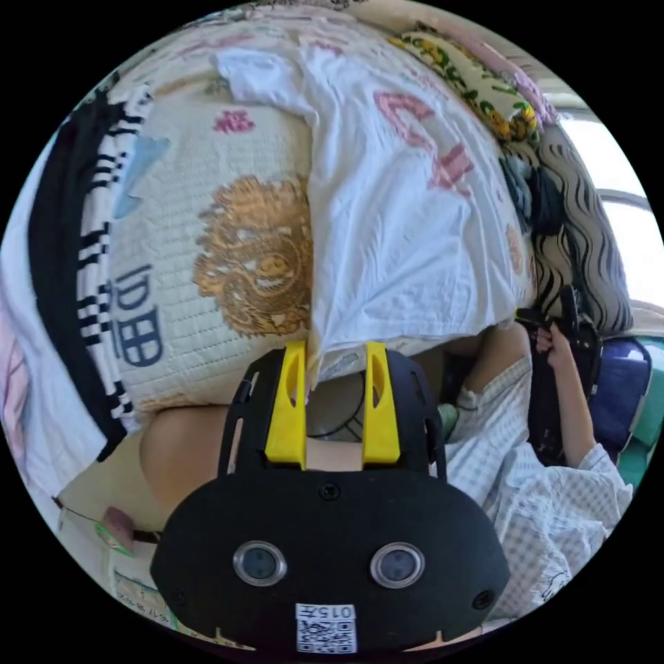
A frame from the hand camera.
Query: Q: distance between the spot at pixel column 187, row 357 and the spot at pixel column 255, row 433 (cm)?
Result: about 12.7 centimetres
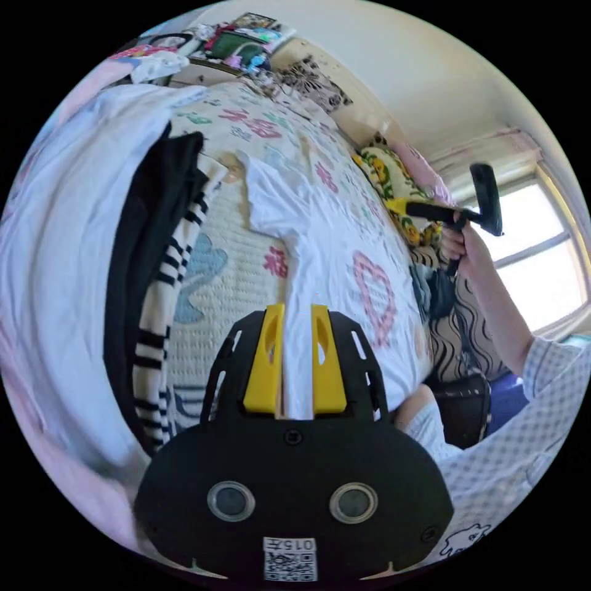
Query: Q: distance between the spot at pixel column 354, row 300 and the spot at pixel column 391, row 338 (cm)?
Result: about 21.5 centimetres
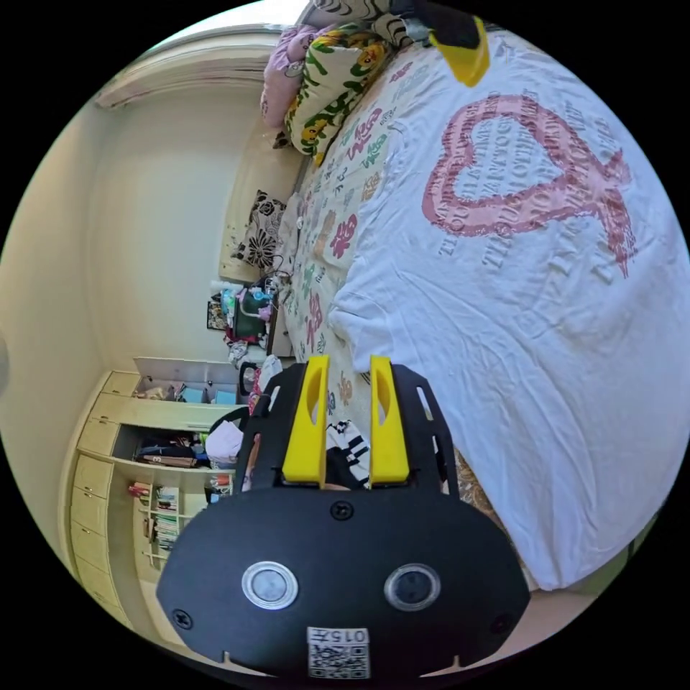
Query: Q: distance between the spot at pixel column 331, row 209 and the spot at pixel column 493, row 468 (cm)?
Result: about 83.8 centimetres
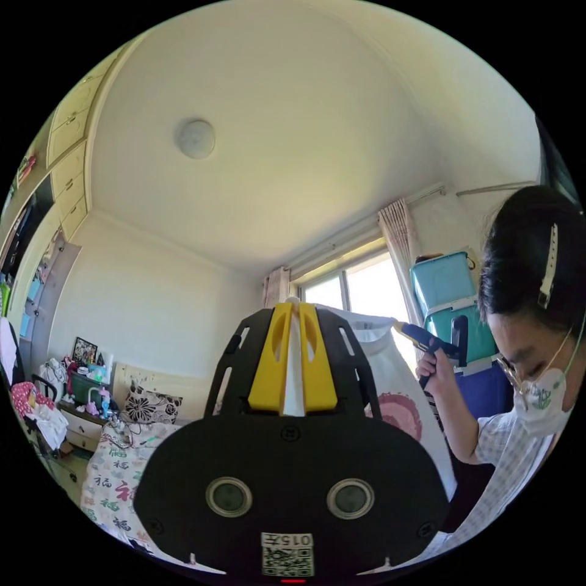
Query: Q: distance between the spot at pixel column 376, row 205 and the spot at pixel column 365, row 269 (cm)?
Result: about 102.6 centimetres
